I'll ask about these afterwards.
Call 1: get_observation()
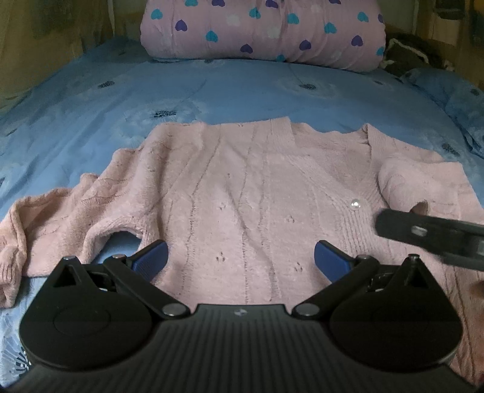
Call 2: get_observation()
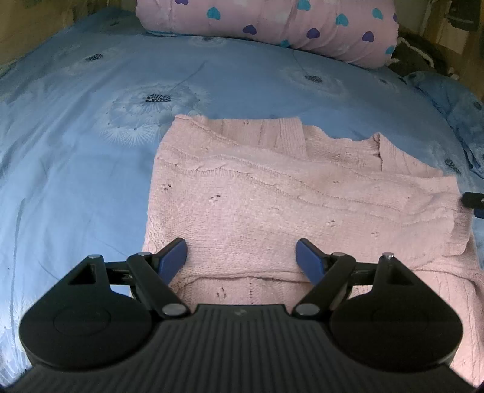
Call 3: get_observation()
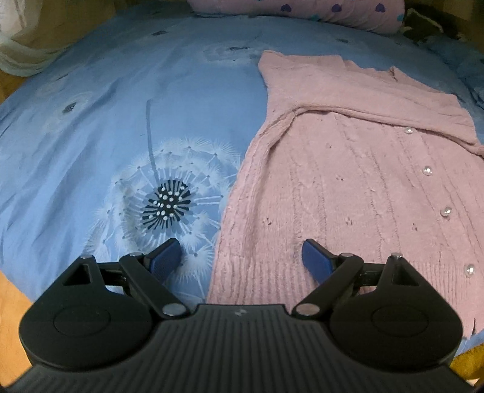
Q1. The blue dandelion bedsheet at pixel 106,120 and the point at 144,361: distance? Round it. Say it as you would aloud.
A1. Thirty-six centimetres

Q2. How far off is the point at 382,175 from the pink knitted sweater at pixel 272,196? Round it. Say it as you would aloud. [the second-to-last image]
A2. Sixteen centimetres

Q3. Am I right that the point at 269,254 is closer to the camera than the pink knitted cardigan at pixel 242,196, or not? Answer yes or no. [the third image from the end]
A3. Yes

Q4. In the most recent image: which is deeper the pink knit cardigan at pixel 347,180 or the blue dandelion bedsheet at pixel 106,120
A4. The blue dandelion bedsheet

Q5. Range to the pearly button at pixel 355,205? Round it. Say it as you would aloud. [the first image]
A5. Twenty-two centimetres

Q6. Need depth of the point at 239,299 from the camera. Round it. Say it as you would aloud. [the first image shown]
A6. Fourteen centimetres

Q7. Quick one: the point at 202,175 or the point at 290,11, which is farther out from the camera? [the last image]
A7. The point at 290,11

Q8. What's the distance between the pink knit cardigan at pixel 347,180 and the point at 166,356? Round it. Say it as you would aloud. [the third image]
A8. Twenty centimetres

